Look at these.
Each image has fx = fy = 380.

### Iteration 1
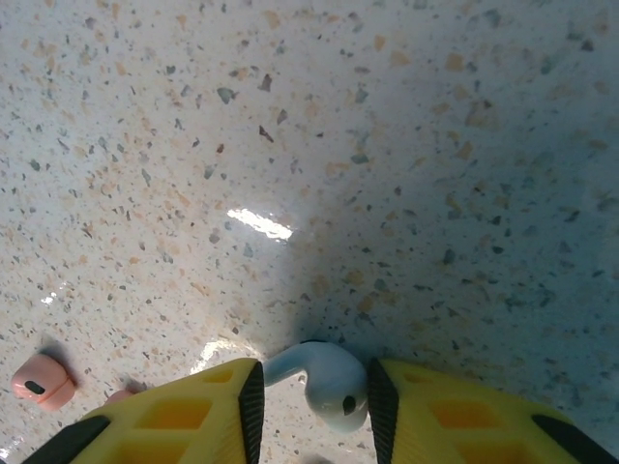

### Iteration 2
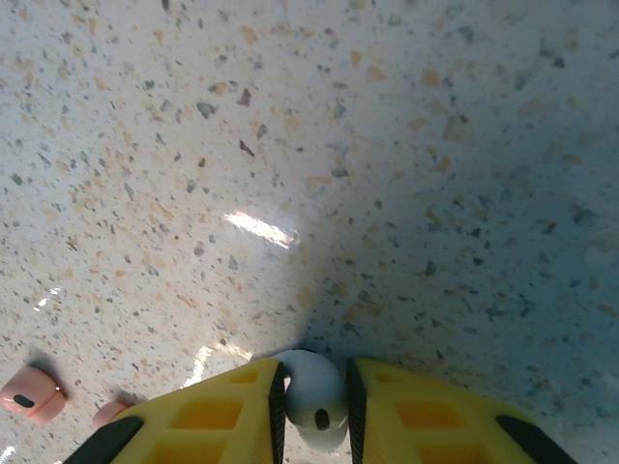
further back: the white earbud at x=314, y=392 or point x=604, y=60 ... The white earbud at x=314, y=392
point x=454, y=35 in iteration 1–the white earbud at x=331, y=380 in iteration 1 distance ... 7.1 cm
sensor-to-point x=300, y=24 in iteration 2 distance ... 6.7 cm
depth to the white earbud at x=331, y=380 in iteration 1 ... 8.4 cm
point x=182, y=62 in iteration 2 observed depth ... 7.7 cm
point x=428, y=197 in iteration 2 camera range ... 7.0 cm
